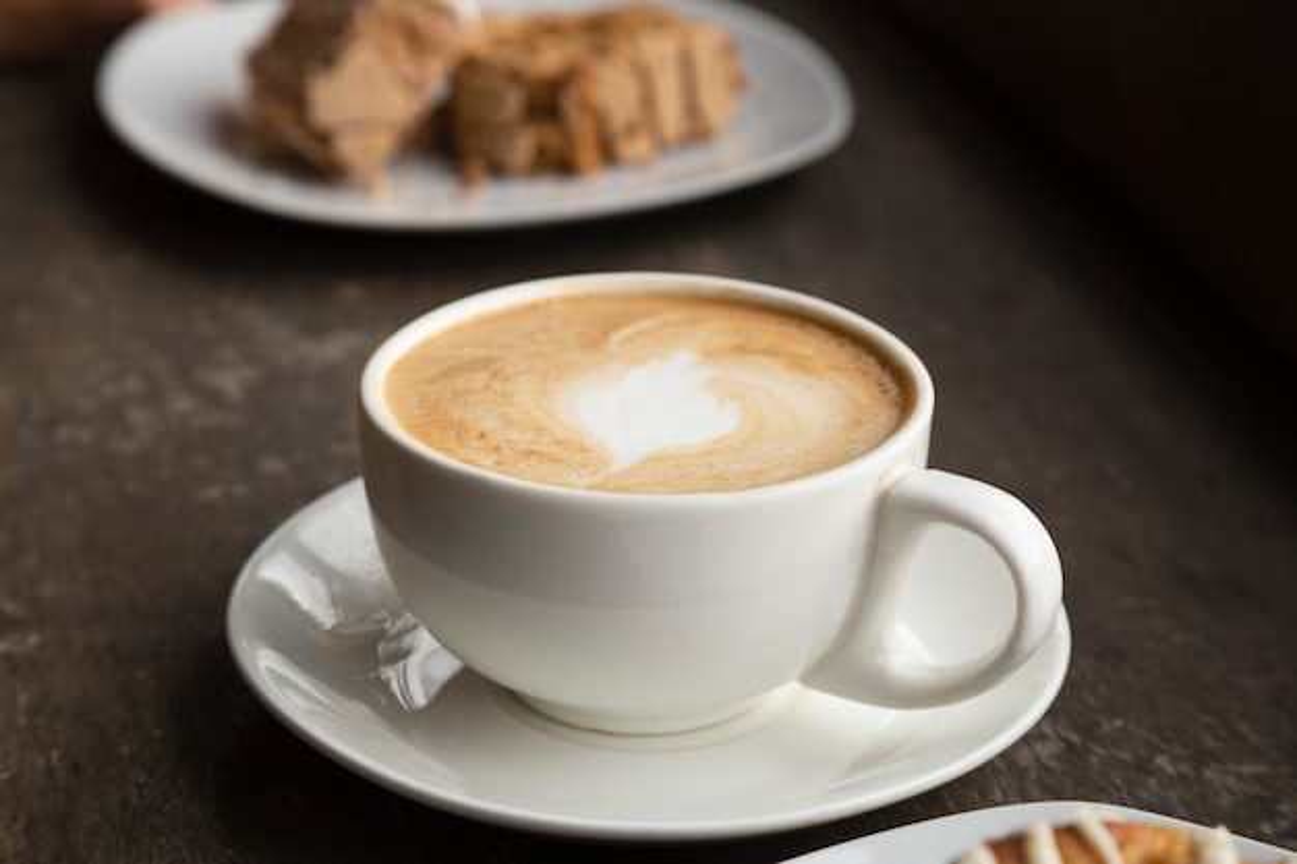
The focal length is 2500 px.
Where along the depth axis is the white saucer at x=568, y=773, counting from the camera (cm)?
Around 44.1 cm.

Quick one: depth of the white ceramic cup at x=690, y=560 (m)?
About 0.423 m from the camera.

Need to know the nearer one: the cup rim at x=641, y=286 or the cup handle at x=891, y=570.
The cup handle is closer to the camera.

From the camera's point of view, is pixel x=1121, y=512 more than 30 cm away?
Yes

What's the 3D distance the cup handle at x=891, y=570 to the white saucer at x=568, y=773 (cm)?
They're about 6.7 cm apart.

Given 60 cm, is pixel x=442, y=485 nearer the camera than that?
Yes

